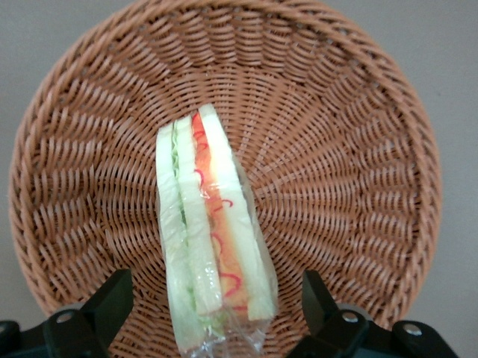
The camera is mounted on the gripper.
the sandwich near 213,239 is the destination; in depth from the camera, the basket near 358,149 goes closer
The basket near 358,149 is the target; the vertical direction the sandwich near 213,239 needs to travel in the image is up.
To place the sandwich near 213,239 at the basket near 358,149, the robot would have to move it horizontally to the right in the image.
